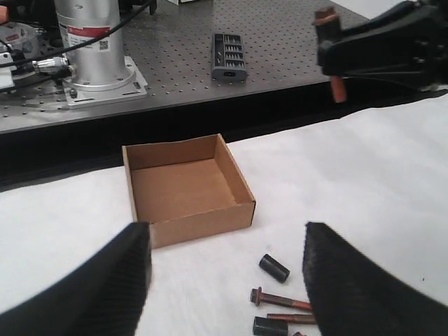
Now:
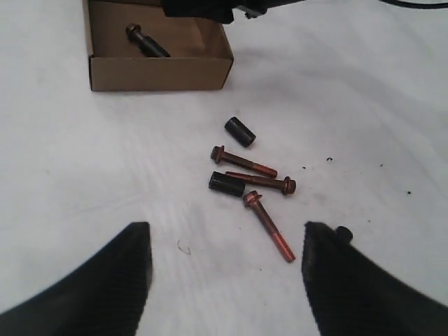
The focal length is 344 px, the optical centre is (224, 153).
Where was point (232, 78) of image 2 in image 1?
[258, 213]
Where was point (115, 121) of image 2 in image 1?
[160, 277]
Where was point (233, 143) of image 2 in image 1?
[269, 280]
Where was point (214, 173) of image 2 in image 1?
[256, 318]
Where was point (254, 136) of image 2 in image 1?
[288, 271]
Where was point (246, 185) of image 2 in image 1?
[289, 326]
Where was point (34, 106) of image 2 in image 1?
hidden
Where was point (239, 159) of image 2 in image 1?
[277, 299]
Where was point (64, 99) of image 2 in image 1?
hidden
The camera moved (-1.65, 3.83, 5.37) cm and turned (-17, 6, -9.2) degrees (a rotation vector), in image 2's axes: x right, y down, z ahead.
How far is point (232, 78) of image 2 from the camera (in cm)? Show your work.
In image 1: (258, 213)
Lens distortion: small
Without the rotation = (258, 213) rotated by (17, -6, 9.2) degrees = (220, 112)
Shift in y = 112 - 78 = 34 px
Pixels from centre = 112 - 153 = -41 px
Depth = (focal length * move down - pixels from centre * move ahead) / shift = (344 * 3.83 - (-41) * 5.37) / 34 = (1317.52 - (-220.17)) / 34 = 1537.69 / 34 = 45.2 cm
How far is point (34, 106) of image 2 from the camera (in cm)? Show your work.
In image 1: hidden, so can't triangulate
Depth by eye ~ 34.6 cm
